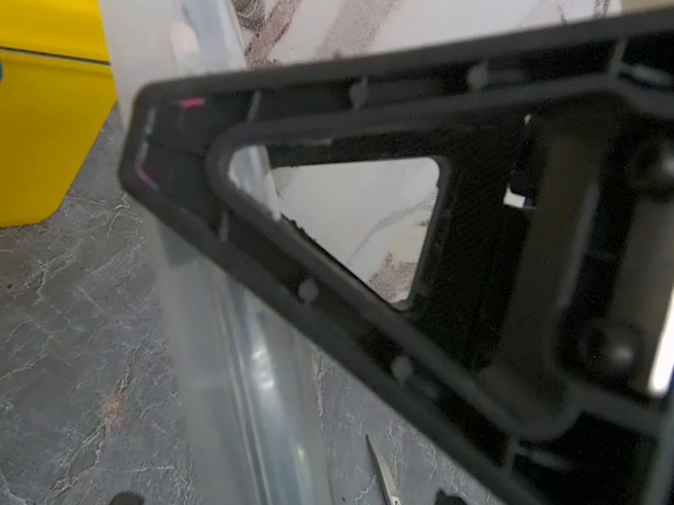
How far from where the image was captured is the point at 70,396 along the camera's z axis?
0.264 meters

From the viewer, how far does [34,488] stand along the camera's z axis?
0.230 meters

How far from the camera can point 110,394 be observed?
0.916 ft

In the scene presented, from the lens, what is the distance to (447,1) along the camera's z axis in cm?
44.8

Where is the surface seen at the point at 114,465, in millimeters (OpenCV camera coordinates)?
(-111, 98, 261)

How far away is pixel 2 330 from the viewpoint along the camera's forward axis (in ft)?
0.849

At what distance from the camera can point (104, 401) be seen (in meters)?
0.274

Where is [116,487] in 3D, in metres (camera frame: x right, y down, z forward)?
(-0.108, 0.106, 0.255)

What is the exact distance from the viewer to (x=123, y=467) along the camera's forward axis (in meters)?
0.262

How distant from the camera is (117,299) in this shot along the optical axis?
317mm

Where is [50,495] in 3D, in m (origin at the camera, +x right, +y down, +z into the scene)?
(-0.129, 0.101, 0.234)

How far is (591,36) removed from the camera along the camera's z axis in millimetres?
58
